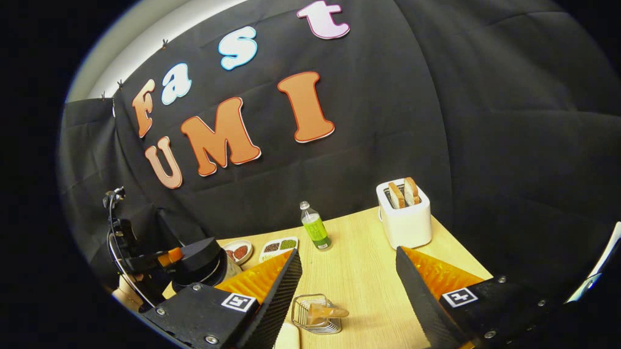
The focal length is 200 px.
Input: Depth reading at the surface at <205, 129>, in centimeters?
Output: 79.0 centimeters
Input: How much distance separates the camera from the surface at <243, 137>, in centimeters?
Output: 79.6 centimeters
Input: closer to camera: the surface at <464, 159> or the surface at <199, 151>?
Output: the surface at <464, 159>
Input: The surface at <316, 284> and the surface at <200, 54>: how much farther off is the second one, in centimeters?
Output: 19.2 centimeters
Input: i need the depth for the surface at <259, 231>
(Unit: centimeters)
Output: 96.0 centimeters
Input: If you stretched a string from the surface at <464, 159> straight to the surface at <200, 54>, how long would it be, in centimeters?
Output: 132.7 centimeters
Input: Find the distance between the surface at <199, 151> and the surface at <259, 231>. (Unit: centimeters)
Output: 53.5 centimeters
